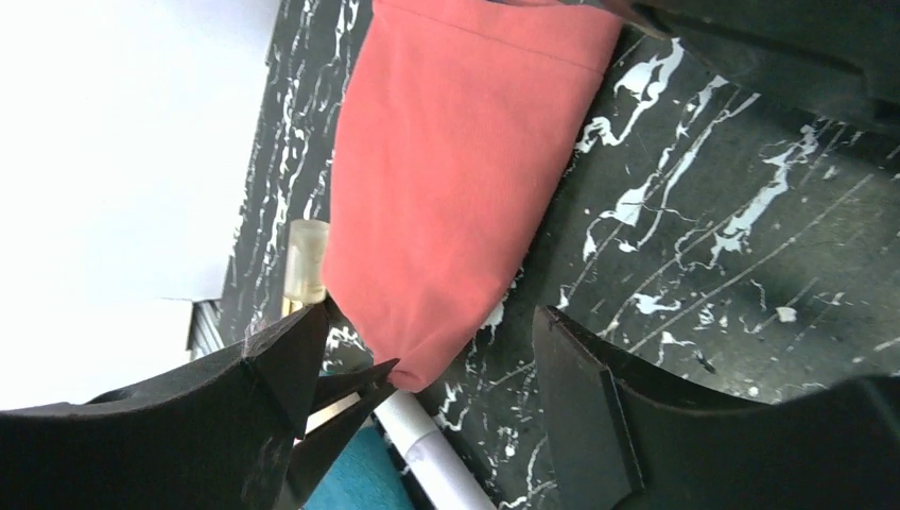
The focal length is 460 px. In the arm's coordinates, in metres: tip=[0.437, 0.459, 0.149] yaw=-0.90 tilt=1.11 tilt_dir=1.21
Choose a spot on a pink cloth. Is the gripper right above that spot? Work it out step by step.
Pink cloth: at (479, 71)
Where the gripper would land: (608, 292)
Gap right in the picture ≈ -0.060 m
Gap up in the picture ≈ 0.123 m
Picture right, in the arm's axes = (cos(yaw), sin(yaw)) = (cos(-0.90), sin(-0.90)) = (0.622, -0.783)
Picture up, in the arm's axes = (-sin(yaw), cos(yaw)) = (0.783, 0.622)
Move = gap right * picture right + gap up * picture up = -0.060 * (0.622, -0.783) + 0.123 * (0.783, 0.622) = (0.059, 0.123) m
Goal = tip + move = (0.437, 0.459) + (0.059, 0.123) = (0.496, 0.582) m
Length of the move = sqrt(0.059^2 + 0.123^2) = 0.136 m
Lined up (within 0.02 m)? 0.136 >= 0.02, so no
